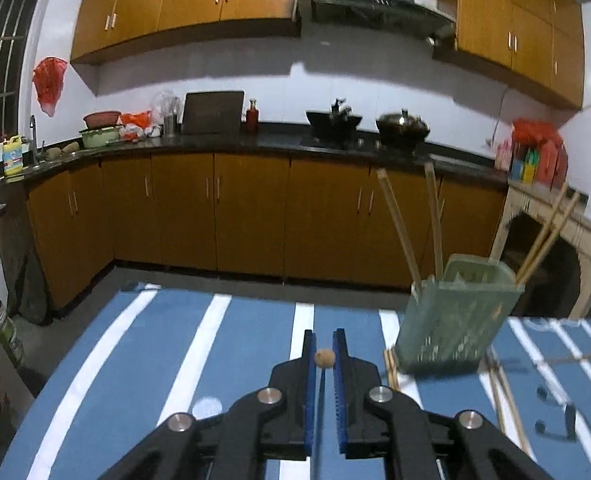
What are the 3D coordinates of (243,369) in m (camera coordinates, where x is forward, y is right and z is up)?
(0.326, -0.066, -0.155)

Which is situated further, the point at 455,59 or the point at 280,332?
the point at 455,59

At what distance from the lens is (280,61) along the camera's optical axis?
1.675 metres

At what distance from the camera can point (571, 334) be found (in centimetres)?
37.6

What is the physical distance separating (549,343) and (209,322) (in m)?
0.603

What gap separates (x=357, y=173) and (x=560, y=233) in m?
0.986

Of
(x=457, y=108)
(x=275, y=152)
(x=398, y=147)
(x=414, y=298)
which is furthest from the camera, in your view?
(x=457, y=108)

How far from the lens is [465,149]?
5.772 feet

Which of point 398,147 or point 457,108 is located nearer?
point 398,147

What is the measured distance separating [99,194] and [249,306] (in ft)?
5.191

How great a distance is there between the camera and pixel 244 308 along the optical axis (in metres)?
0.434

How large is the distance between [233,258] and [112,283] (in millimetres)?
820

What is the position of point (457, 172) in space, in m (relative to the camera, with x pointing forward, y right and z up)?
(1.300, 0.818, 0.367)

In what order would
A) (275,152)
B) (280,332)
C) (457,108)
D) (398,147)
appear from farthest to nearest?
(457,108)
(398,147)
(275,152)
(280,332)

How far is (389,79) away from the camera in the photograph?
1.651 m

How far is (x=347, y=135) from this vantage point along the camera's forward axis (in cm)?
152.2

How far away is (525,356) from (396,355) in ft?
0.795

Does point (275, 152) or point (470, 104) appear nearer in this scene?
point (275, 152)

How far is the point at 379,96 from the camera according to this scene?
1.702m

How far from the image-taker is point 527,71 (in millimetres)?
1158

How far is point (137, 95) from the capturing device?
5.883 feet

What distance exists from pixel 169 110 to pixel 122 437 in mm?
2035

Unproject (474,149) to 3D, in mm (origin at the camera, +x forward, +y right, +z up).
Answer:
(1750, 1271, 689)
